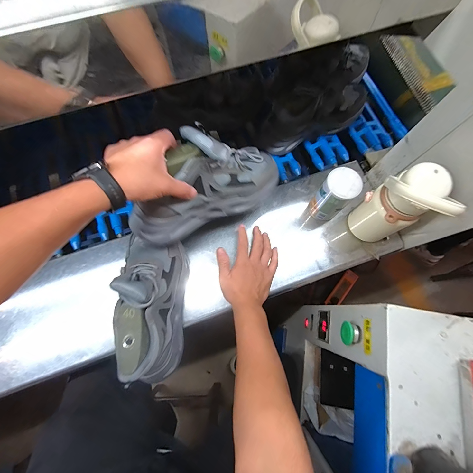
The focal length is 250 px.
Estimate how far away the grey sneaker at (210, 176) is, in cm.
42.3
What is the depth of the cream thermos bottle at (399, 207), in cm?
46.3
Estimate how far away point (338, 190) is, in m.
0.489
